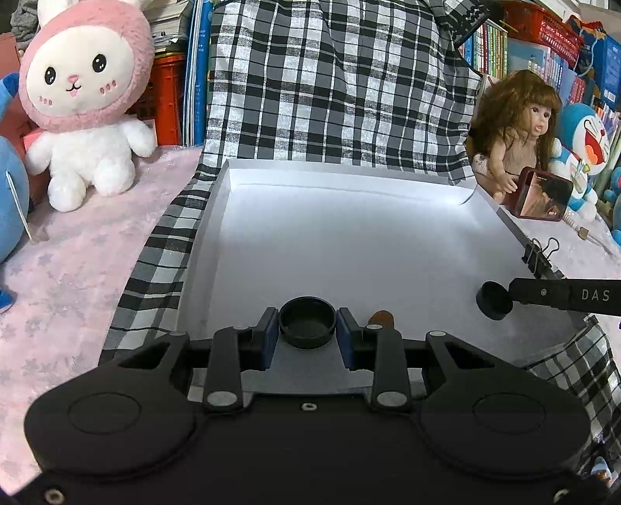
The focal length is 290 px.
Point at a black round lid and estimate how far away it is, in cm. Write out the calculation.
Position in the image: (307, 319)
Edges: (307, 296), (307, 349)
Size in the image = 349 - 296 = 53 px
Real size ≈ 3.2 cm
Depth = focal length · real size / size in the image = 290 · 3.2 / 53 = 17.5 cm
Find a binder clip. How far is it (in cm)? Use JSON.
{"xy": [535, 256], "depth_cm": 22.5}
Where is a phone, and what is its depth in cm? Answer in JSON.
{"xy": [544, 193], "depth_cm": 34.6}
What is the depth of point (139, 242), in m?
0.22
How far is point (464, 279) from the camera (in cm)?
22.8
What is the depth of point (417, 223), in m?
0.28
